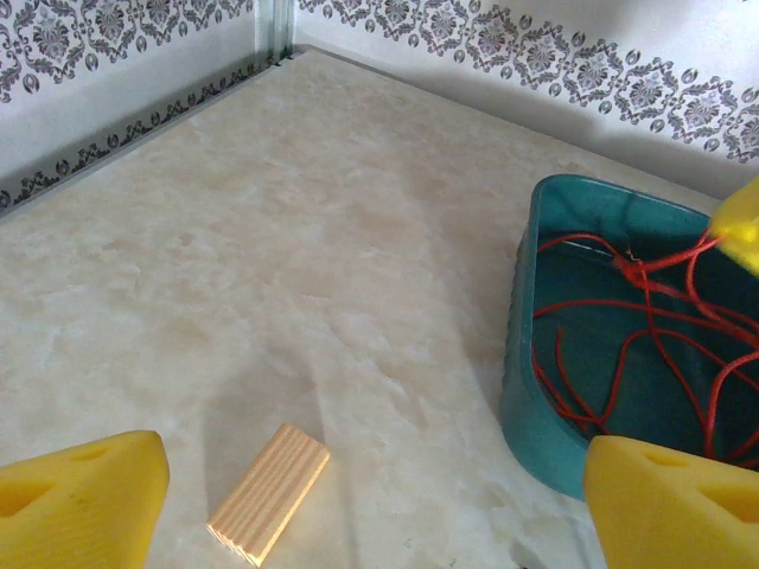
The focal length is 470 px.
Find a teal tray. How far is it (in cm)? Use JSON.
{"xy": [655, 228], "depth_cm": 36.8}
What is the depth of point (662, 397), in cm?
30.8
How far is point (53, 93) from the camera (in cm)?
39.2
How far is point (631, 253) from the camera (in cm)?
38.6
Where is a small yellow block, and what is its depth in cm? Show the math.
Position in the image: (254, 515)
Edge pixels: (231, 547), (306, 435)
Span in pixels = sqrt((306 - 231)^2 + (547 - 435)^2) = 135 px
Real span: about 6.0 cm
Distance from the camera = focal length * real span / span in pixels = 470 * 6.0 / 135 = 20.9 cm
